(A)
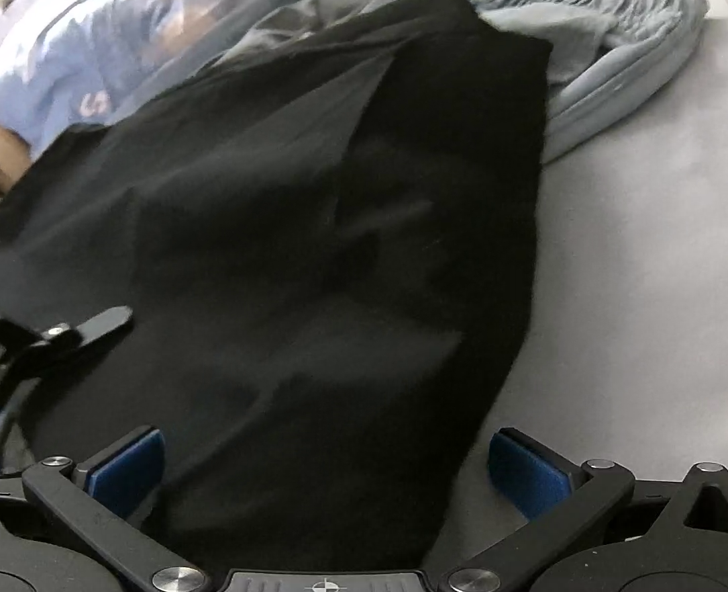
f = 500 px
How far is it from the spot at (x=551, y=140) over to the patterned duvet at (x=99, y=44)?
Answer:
approx. 0.701 m
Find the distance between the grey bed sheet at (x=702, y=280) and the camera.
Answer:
approx. 0.146 m
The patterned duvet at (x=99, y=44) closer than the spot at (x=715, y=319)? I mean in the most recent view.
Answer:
no
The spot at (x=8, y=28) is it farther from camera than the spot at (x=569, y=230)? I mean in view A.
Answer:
yes
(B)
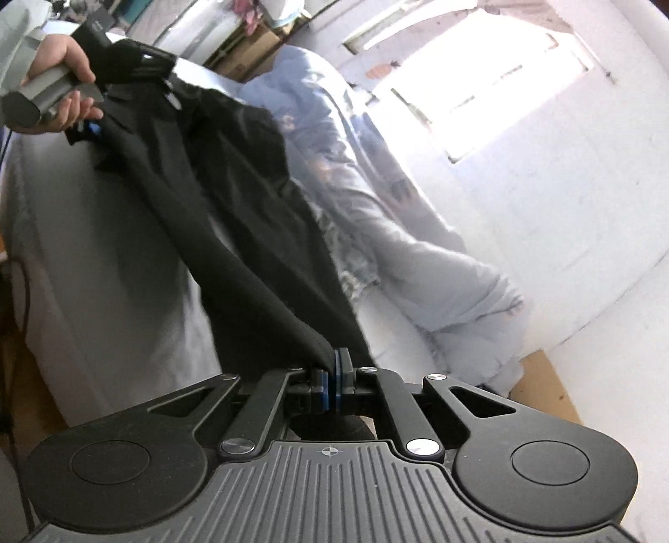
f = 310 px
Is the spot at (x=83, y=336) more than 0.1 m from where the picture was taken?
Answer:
yes
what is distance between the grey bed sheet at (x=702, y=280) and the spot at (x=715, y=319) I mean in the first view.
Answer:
approx. 0.017 m
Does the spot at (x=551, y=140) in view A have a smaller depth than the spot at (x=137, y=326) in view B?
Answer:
yes
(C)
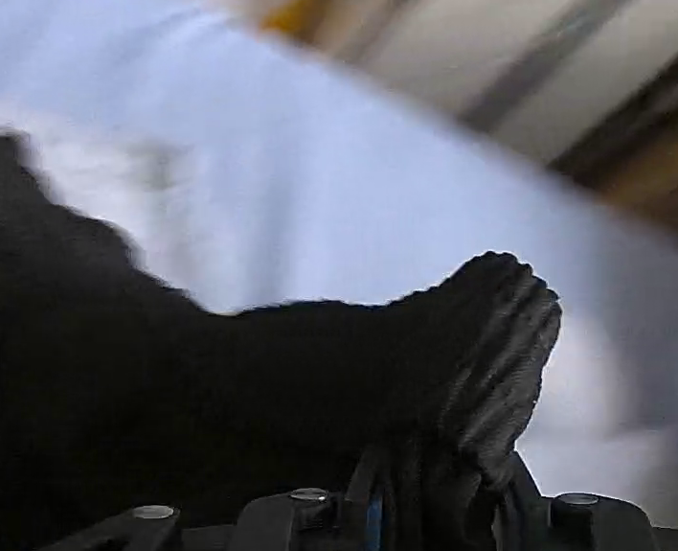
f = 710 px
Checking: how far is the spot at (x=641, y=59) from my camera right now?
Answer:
approx. 0.836 m
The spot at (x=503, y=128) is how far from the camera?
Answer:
approx. 0.943 m
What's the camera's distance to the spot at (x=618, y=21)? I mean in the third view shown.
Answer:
approx. 0.785 m
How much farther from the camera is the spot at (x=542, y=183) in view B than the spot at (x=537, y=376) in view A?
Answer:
1.124 m
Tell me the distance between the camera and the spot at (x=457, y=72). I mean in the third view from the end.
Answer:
approx. 0.176 m
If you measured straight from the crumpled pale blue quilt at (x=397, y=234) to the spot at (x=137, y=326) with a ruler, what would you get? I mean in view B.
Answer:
approx. 0.808 m
